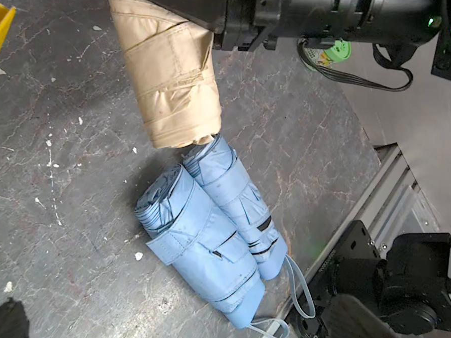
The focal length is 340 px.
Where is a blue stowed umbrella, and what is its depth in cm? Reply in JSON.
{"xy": [197, 243], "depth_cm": 31.5}
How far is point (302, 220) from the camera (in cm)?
46.0
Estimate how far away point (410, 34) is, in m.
0.199
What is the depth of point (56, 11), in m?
0.349
